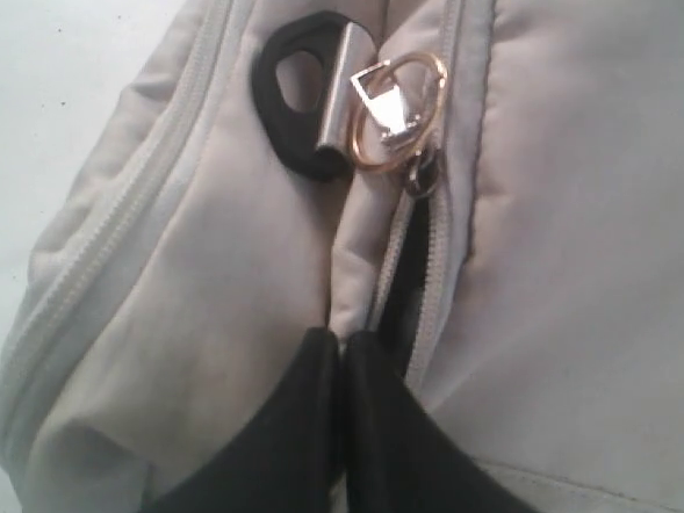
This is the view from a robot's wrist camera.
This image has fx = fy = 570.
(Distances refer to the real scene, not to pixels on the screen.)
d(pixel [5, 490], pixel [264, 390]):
0.218 metres.
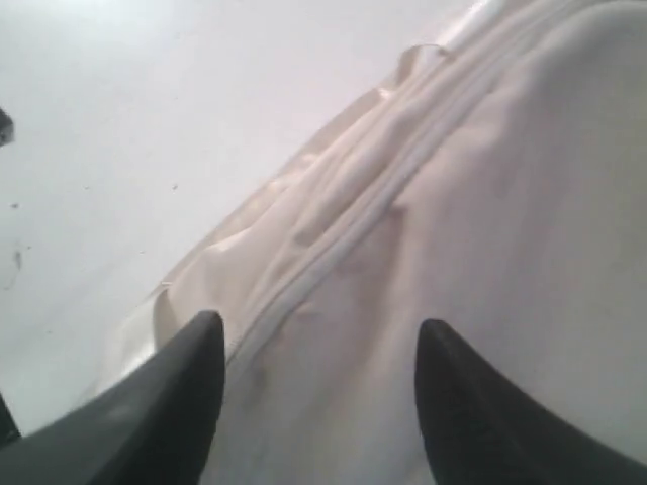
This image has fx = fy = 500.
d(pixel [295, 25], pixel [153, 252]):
0.239 metres.
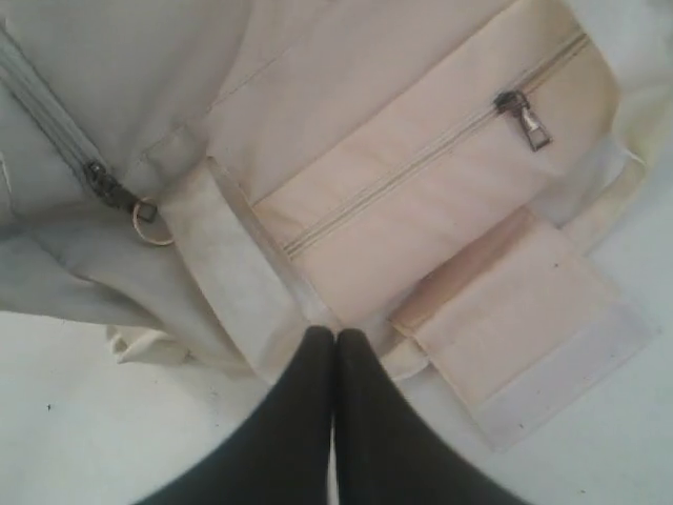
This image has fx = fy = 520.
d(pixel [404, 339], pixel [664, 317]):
0.140 metres.
